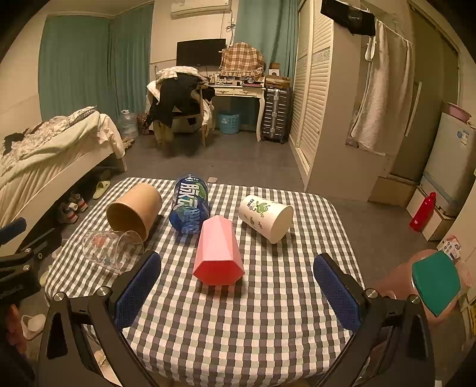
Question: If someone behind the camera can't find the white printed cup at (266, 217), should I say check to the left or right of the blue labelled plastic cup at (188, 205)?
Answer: right

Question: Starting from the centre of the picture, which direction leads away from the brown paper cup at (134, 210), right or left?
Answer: right

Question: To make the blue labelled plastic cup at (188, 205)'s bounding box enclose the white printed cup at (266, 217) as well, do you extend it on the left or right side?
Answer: right

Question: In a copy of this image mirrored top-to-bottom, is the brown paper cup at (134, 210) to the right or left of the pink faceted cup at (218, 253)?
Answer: left

